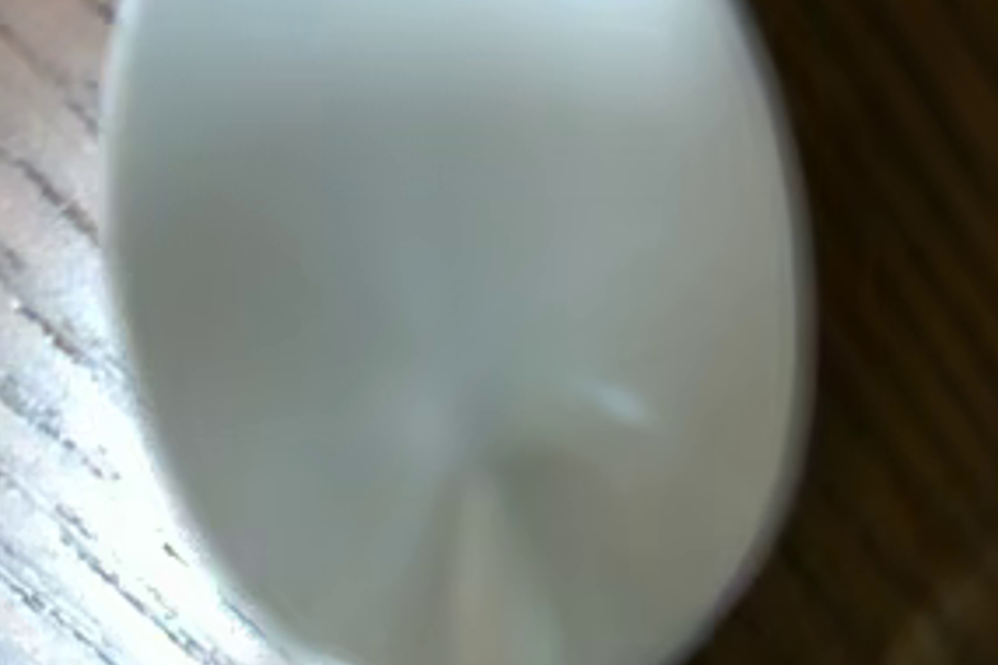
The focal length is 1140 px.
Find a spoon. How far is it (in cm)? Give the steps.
Position in the image: (463, 278)
Opposite edges: (152, 430), (800, 430)
Span in the image = 800 - 152 = 648 px
Actual span ~ 4.3 cm
Depth = focal length * actual span / span in the image = 1140 * 4.3 / 648 = 7.6 cm
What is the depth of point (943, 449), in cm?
7.8
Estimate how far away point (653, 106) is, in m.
0.064
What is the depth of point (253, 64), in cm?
6.4
